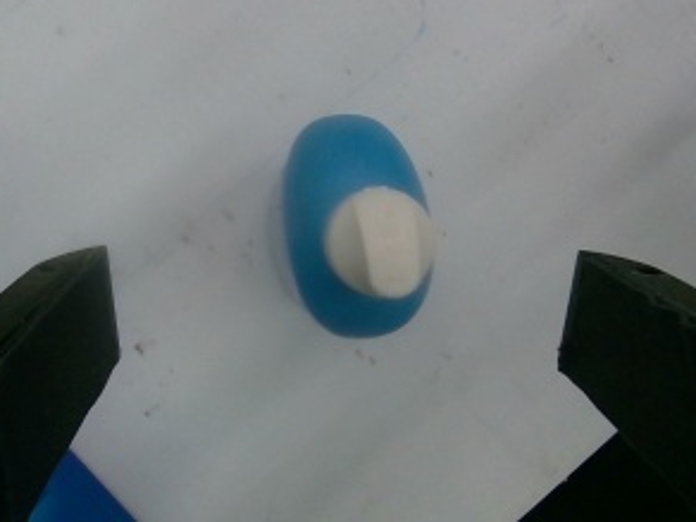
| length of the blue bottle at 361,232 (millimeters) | 79 |
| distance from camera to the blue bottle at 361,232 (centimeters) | 15.0 |
